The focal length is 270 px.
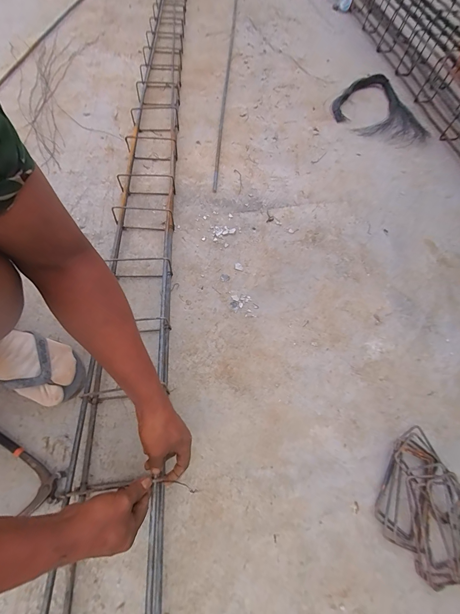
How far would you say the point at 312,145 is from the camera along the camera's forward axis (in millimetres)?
965

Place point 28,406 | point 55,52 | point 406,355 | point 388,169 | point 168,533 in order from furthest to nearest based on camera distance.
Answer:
point 55,52 → point 388,169 → point 406,355 → point 28,406 → point 168,533

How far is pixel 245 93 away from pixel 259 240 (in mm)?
878

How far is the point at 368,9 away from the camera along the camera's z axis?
65.44 inches

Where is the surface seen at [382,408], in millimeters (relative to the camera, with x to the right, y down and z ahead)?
(308, 205, 541)

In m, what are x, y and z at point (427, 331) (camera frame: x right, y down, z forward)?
(0.461, 0.056, 0.625)

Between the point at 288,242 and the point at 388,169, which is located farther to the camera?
the point at 388,169

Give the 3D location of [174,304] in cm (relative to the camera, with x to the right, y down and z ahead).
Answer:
(-12.9, -0.6, 61.9)

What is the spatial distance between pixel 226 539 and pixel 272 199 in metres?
0.80

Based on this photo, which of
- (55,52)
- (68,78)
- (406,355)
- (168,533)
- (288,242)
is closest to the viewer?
(168,533)

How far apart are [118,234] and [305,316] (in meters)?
0.52

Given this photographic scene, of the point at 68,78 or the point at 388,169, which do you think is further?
the point at 68,78

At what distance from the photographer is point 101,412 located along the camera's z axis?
0.50 m

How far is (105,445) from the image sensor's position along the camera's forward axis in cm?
47.8

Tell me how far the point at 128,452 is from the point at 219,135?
1.00 m

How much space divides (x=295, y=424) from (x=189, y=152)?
876 mm

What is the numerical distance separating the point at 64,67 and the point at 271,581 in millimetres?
1838

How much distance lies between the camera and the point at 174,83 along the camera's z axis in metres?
1.09

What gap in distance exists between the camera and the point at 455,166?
0.92 m

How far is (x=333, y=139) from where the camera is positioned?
3.099 feet

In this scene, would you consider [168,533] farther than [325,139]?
No

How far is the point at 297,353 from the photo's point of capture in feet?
1.91

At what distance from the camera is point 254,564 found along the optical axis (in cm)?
42.1
